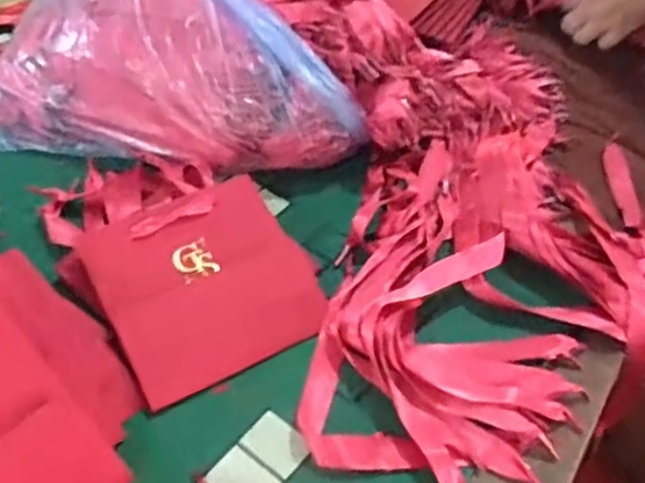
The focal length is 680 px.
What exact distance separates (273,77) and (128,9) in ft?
0.440

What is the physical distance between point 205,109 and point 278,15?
0.100 metres

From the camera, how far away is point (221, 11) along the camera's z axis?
0.574m

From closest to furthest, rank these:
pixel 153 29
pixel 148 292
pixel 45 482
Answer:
1. pixel 45 482
2. pixel 148 292
3. pixel 153 29

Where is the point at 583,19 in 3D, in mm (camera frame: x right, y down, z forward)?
(280, -238, 730)

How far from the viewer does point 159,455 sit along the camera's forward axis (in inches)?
16.86

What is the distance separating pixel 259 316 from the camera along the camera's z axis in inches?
19.19

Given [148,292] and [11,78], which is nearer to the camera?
[148,292]

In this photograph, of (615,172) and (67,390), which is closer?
(67,390)

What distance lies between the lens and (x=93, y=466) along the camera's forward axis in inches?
15.72

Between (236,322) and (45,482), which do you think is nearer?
(45,482)

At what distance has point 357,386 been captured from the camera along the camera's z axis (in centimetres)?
45.5

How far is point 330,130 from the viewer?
1.822 ft

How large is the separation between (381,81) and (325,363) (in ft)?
0.804

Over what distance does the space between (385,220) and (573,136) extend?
9.01 inches

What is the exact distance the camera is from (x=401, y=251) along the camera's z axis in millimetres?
511

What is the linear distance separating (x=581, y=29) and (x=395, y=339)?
0.469 metres

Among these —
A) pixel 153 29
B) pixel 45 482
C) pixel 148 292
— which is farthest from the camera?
pixel 153 29

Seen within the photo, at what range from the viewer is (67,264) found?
19.33 inches

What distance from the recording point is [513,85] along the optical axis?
65.1 centimetres

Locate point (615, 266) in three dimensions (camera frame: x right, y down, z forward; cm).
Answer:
(21.3, 1.8, 49.8)

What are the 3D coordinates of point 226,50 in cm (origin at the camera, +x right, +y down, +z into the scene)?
(-7.8, -15.4, 55.0)

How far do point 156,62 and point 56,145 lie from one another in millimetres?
130
